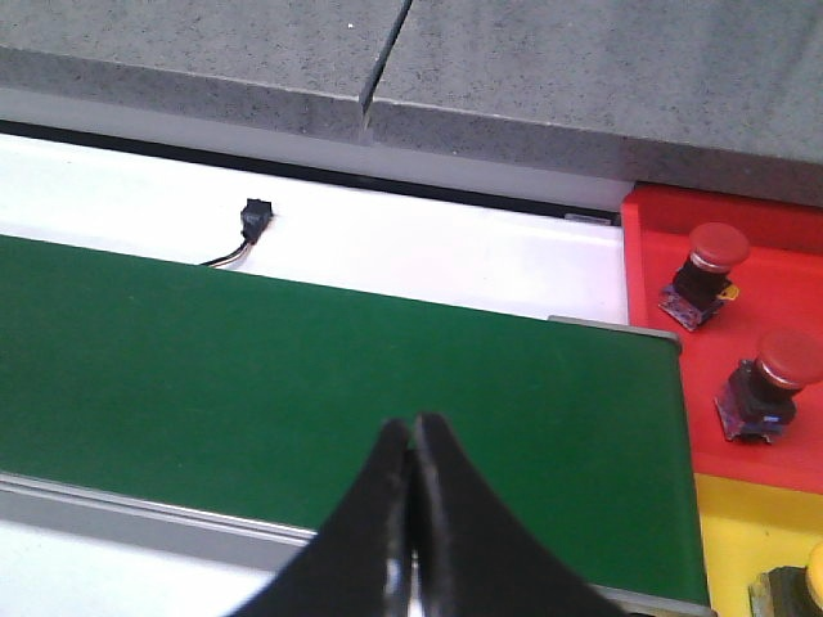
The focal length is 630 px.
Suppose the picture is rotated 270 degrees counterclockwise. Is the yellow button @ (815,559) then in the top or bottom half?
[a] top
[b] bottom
[b] bottom
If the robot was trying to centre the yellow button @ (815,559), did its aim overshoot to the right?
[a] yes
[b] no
[b] no
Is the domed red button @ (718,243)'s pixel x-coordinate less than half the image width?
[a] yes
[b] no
[b] no
